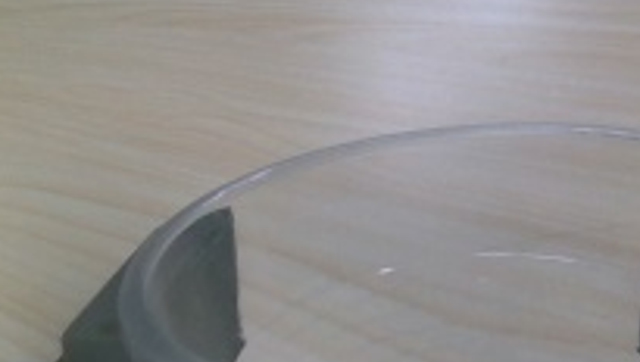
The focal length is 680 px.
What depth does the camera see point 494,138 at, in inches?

5.8

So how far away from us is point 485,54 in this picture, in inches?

10.7

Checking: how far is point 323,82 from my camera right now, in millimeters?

282

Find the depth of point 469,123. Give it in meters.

0.240

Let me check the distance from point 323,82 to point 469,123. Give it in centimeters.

6.9

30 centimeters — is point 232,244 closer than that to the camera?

Yes

